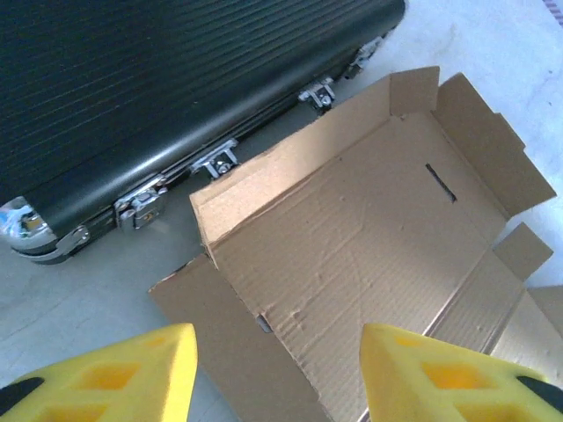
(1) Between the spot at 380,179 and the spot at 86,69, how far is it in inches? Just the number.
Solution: 8.3
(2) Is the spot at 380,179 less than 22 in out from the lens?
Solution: Yes.
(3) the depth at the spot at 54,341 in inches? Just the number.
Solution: 6.5
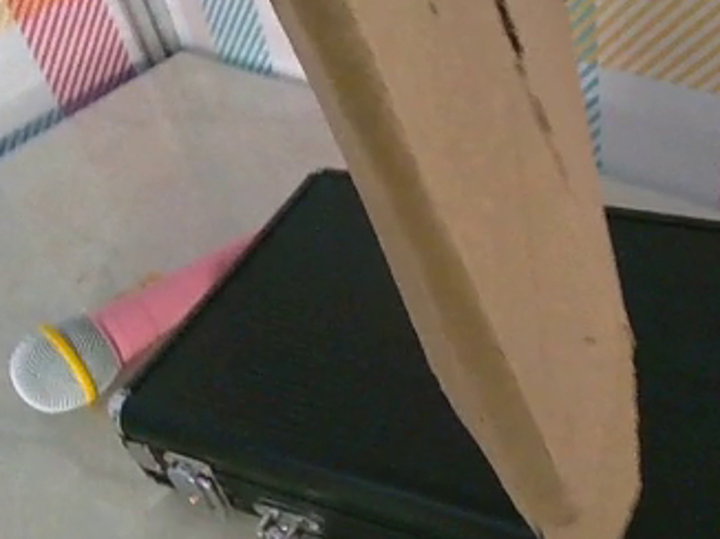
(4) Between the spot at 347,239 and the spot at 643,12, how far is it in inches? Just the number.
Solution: 8.5
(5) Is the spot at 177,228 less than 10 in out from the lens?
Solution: No.
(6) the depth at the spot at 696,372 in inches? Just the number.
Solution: 13.8
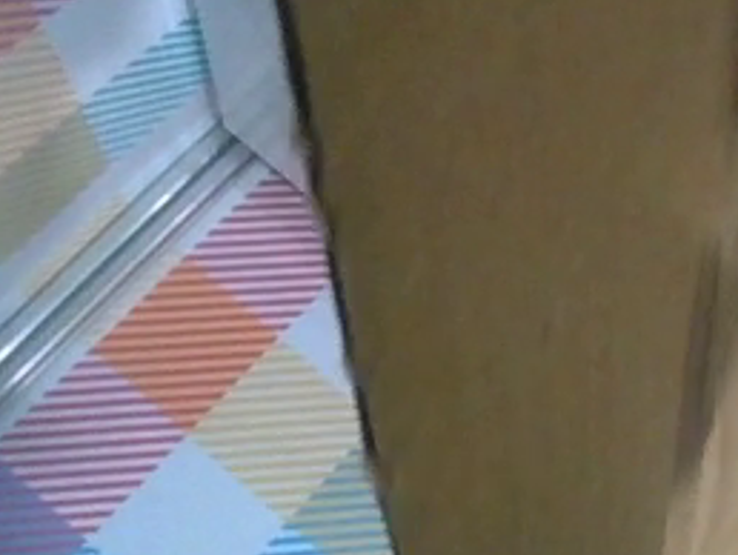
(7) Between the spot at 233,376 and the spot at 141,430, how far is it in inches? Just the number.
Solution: 2.6
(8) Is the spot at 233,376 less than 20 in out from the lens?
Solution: No.
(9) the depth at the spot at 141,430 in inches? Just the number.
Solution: 29.8
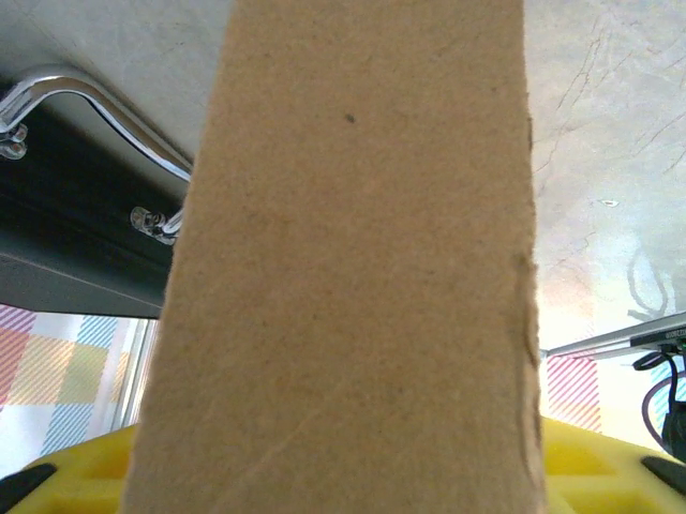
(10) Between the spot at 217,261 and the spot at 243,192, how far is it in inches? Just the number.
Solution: 0.4
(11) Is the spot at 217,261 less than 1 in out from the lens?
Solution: No.
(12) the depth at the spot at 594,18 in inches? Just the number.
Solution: 4.6
